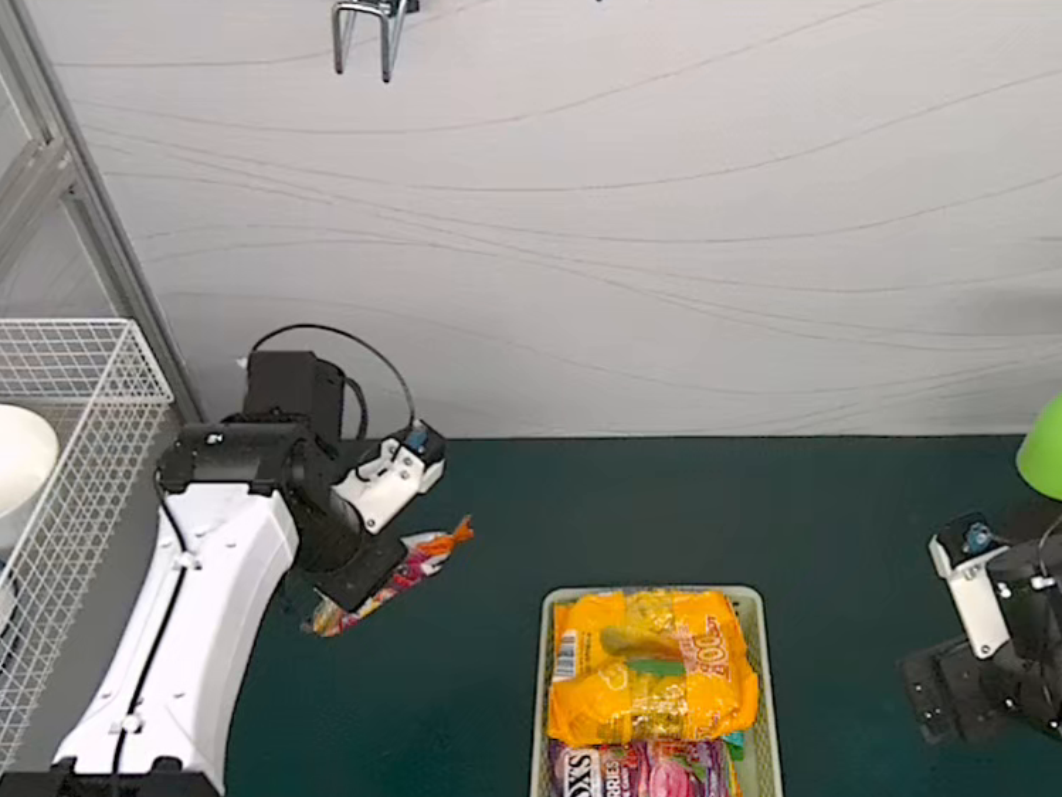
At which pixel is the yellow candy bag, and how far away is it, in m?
(675, 667), 0.915 m
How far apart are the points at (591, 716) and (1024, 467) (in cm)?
47.1
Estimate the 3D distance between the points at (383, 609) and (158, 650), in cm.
38.7
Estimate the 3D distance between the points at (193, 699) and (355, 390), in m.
0.302
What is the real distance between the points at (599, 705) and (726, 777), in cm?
13.7
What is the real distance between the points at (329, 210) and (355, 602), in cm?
47.0
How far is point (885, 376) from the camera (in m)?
1.222
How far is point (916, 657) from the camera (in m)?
0.718
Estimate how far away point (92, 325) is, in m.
0.773
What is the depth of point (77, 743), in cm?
47.3
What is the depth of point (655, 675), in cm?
91.7
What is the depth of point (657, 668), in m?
0.918
